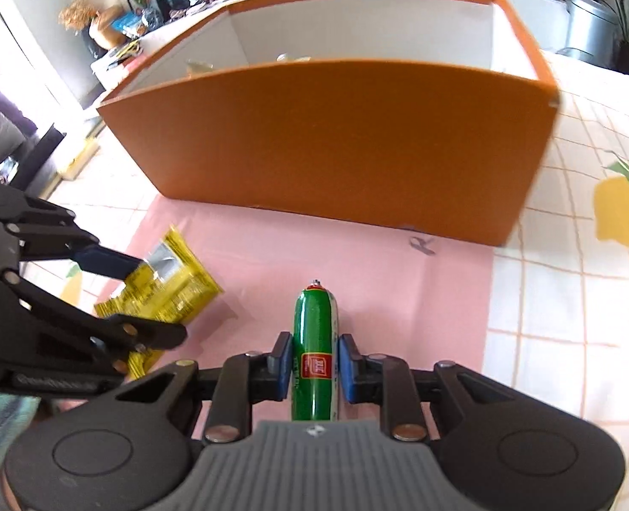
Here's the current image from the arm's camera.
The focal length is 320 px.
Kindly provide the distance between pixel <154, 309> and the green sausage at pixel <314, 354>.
10.0 centimeters

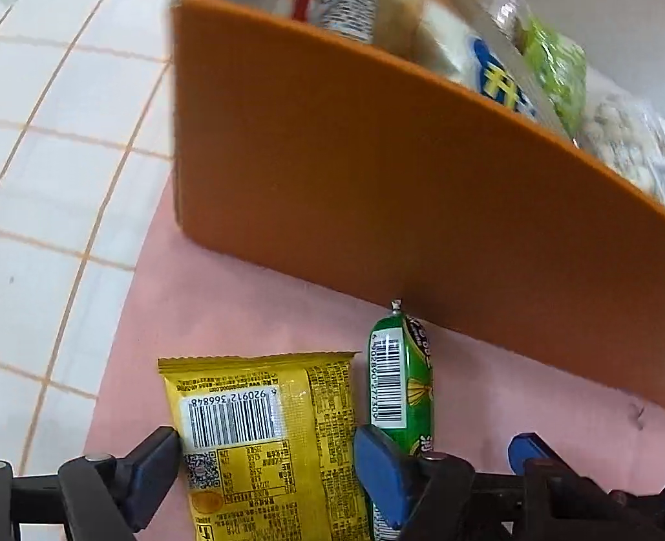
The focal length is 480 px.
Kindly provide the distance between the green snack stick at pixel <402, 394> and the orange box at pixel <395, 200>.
7.2 centimeters

